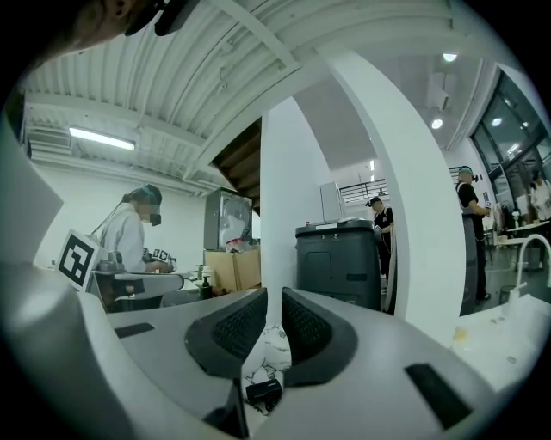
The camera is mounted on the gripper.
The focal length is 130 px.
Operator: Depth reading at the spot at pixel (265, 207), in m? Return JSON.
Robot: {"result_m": 1.01}
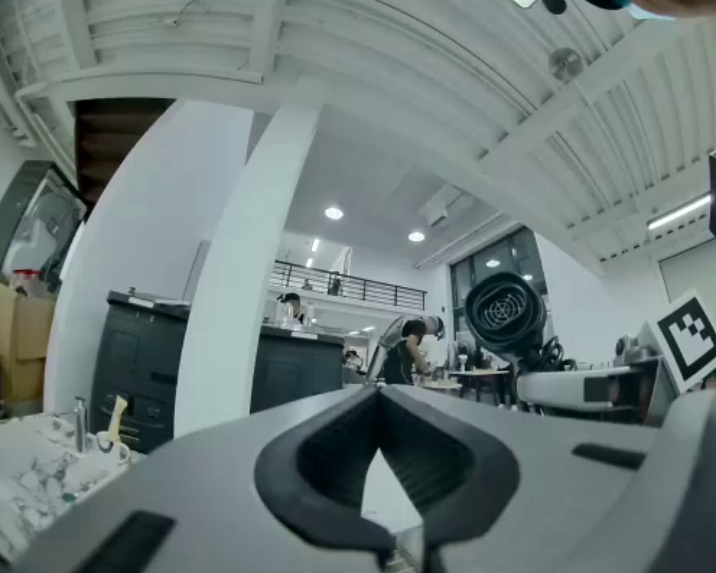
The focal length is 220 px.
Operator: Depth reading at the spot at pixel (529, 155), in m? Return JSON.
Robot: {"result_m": 1.45}
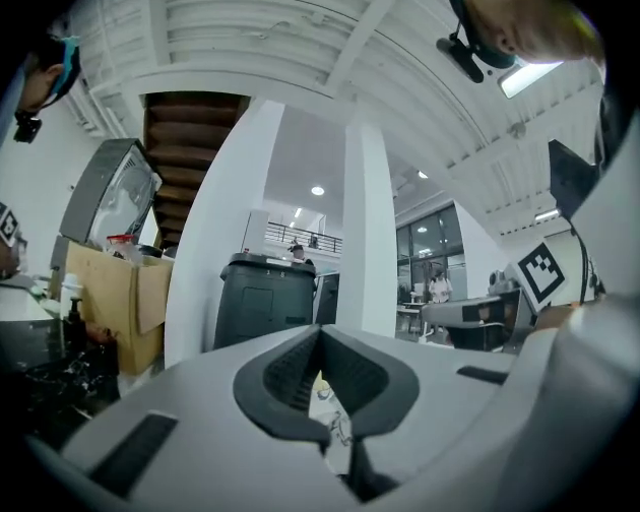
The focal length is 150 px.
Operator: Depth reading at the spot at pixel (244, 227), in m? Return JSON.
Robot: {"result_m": 1.87}
